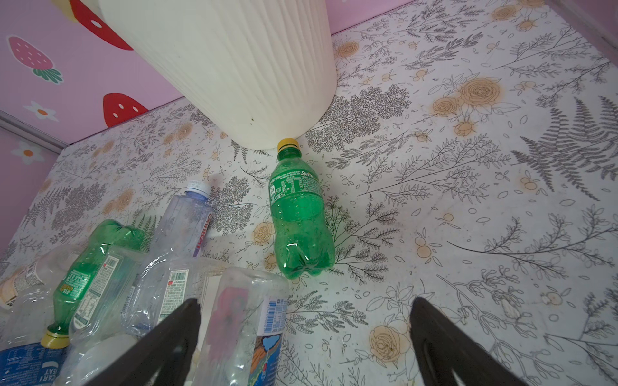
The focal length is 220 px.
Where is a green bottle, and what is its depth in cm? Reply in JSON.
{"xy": [303, 237], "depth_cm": 20.5}
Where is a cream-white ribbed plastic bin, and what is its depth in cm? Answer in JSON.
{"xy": [243, 55], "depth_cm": 21.7}
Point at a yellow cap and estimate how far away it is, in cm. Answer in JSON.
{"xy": [54, 341], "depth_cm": 28.3}
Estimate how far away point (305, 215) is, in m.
0.218
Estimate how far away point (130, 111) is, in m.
0.596
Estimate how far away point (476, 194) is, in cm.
22.2
